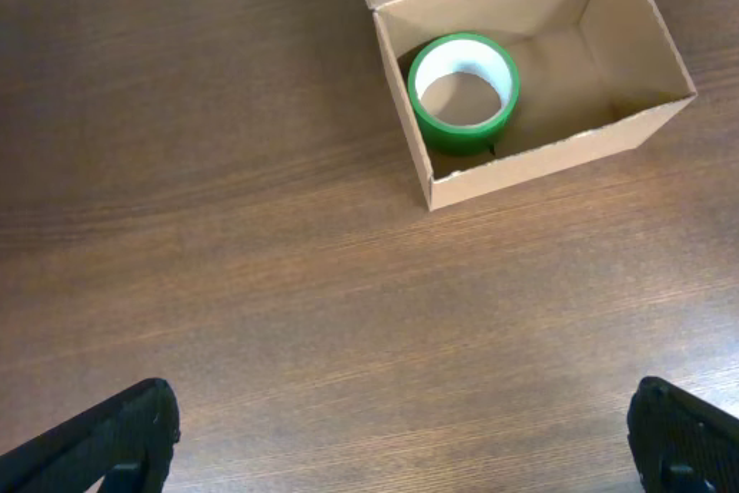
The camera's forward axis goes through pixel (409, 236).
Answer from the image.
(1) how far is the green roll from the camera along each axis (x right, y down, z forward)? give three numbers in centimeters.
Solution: (5.1, -15.4, 39.3)
